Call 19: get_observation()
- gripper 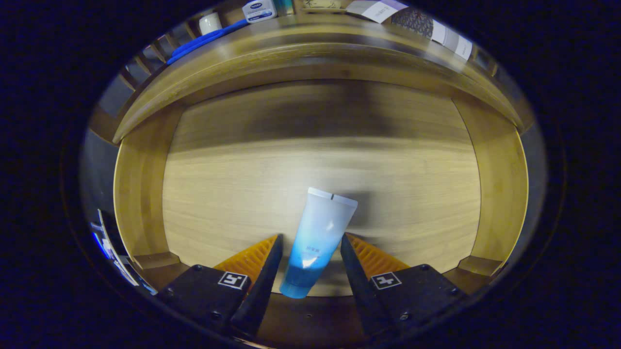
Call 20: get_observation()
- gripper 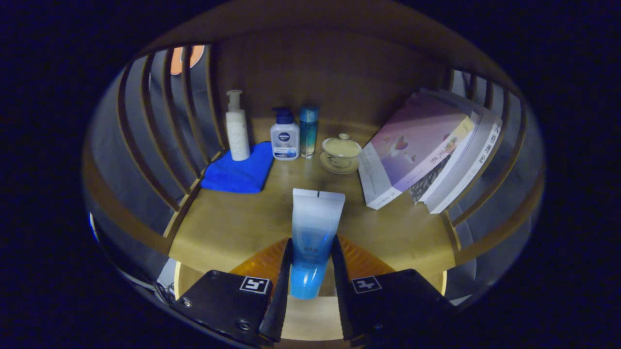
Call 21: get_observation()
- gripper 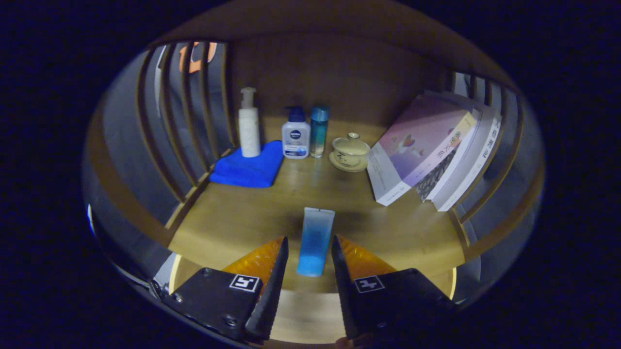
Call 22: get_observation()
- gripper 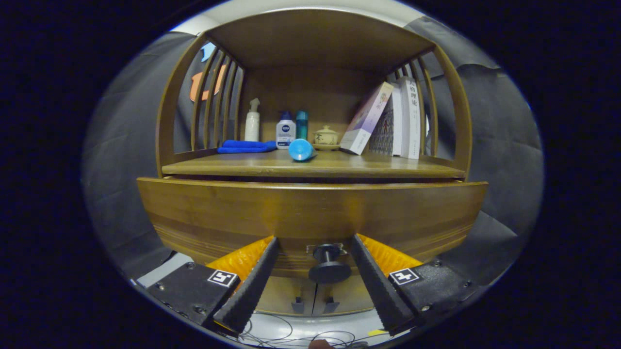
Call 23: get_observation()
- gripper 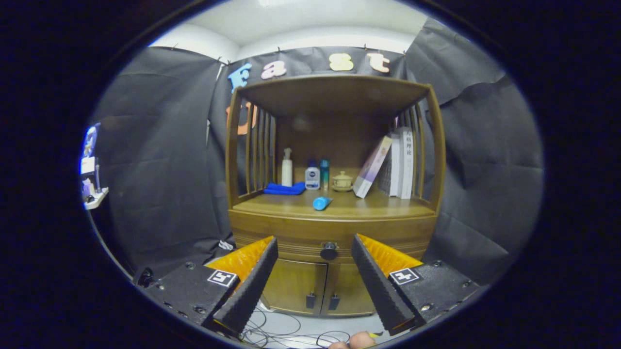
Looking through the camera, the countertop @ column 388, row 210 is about 35.3 cm away.
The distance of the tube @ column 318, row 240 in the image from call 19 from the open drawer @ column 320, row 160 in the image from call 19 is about 8.4 cm.
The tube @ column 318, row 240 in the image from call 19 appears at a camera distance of 11.3 cm.
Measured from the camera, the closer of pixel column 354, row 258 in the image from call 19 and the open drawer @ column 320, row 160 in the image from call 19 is pixel column 354, row 258 in the image from call 19.
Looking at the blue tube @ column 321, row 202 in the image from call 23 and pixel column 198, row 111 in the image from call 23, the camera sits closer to the blue tube @ column 321, row 202 in the image from call 23.
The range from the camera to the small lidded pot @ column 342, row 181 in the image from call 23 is 57.9 cm.
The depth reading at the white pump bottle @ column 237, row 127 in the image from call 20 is 27.7 cm.
